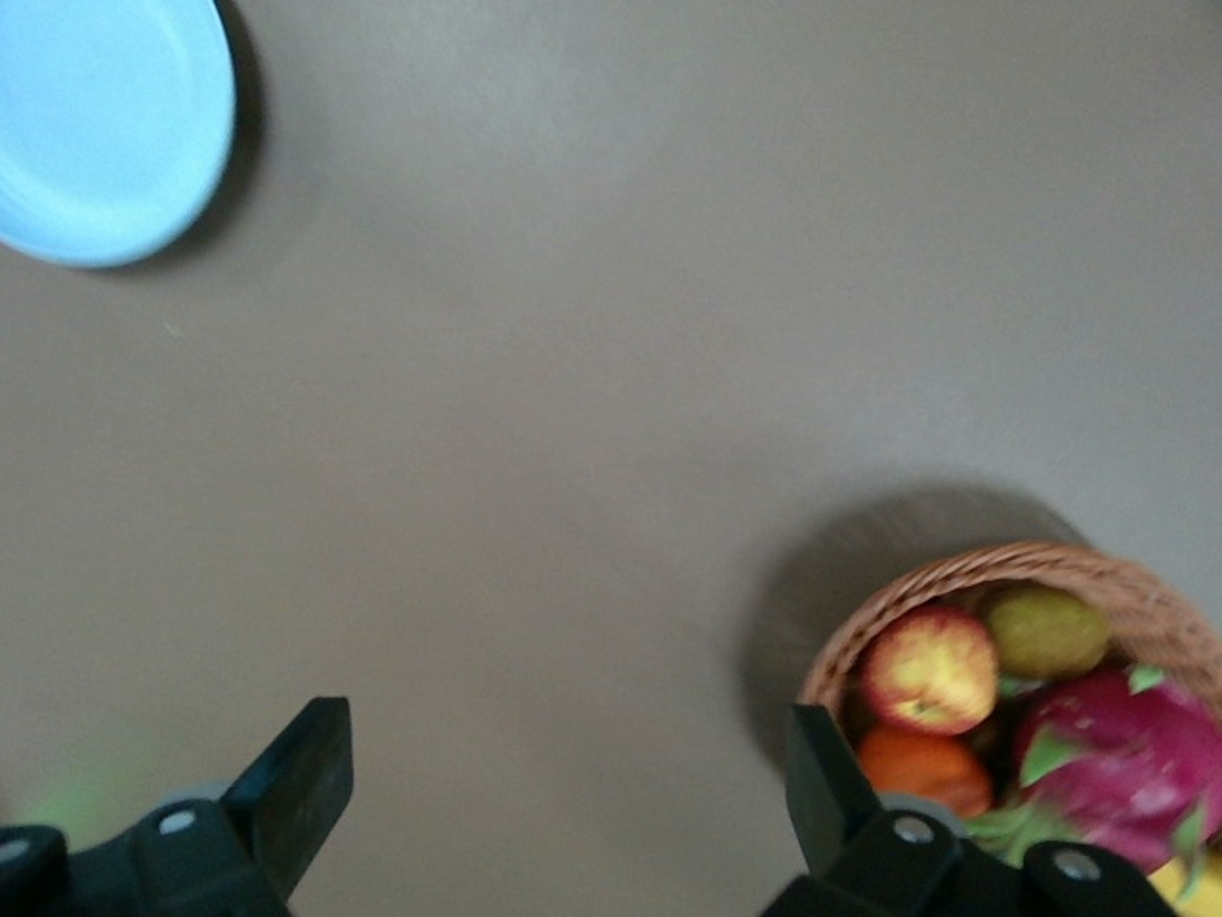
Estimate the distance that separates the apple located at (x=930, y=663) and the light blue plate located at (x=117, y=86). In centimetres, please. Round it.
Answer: Approximately 55 centimeters
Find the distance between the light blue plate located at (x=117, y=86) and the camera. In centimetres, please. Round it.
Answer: Approximately 42 centimeters
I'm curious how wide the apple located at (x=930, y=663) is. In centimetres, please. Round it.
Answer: Approximately 7 centimeters
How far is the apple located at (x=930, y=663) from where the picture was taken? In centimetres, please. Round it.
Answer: Approximately 39 centimeters
